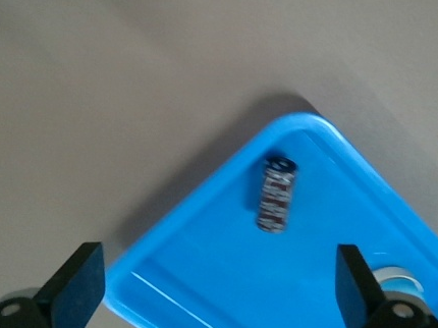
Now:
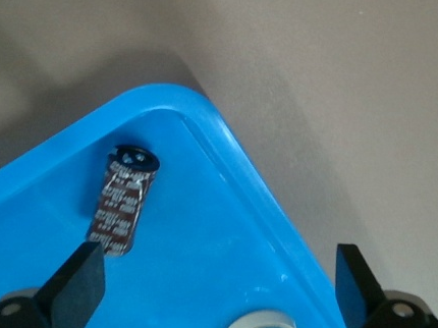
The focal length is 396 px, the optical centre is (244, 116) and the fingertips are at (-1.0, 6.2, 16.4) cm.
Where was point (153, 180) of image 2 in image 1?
[295, 178]
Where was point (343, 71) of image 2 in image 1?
[416, 77]
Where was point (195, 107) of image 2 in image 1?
[315, 124]
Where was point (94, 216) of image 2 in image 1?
[259, 206]
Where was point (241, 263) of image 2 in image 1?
[364, 231]
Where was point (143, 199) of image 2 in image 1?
[291, 191]
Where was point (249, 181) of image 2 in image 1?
[361, 169]
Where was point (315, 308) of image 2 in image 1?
[429, 263]
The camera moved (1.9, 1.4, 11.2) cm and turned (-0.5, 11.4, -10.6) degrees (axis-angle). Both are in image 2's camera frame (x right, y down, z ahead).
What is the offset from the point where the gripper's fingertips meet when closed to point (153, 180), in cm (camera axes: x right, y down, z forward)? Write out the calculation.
In image 1: (295, 178)
Lens distortion: small
Without the rotation = (295, 178) rotated by (0.5, -11.4, 10.6) degrees = (204, 175)
Disparity in x = 204 - 153 = 51 px
Pixels from centre = 204 - 244 = -40 px
Depth = (focal length · move right - pixels from centre · move ahead) / disparity = (396 · 1.9 - (-40) · 11.2) / 51 = (752.4 - (-448)) / 51 = 1200.4 / 51 = 23.5 cm
Right of the camera = (x - centre x) · depth / focal length = (153 - 244) · 23.5 / 396 = -5.4 cm
Down from the camera = (y - centre y) · depth / focal length = (180 - 116) · 23.5 / 396 = 3.8 cm
From the fingertips = (right, down, depth) - fingertips = (-5.4, 3.8, 23.5) - (-1.0, 6.2, 16.4) = (-4.4, -2.4, 7.1) cm
Would the fingertips close on that exact spot? no
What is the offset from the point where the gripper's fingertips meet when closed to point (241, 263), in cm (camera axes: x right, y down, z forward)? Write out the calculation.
In image 1: (364, 231)
Lens distortion: small
Without the rotation = (364, 231) rotated by (0.5, -11.4, 10.6) degrees = (260, 236)
Disparity in y = 236 - 263 = -27 px
Pixels from centre = 236 - 116 = 120 px
Depth = (focal length · move down - pixels from centre · move ahead) / disparity = (396 · 1.4 - 120 · 11.2) / (-27) = (554.4 - 1344) / (-27) = -789.6 / (-27) = 29.2 cm
Right of the camera = (x - centre x) · depth / focal length = (241 - 244) · 29.2 / 396 = -0.2 cm
Down from the camera = (y - centre y) · depth / focal length = (263 - 116) · 29.2 / 396 = 10.8 cm
From the fingertips = (right, down, depth) - fingertips = (-0.2, 10.8, 29.2) - (-1.0, 6.2, 16.4) = (0.8, 4.6, 12.8) cm
Would the fingertips close on that exact spot? no
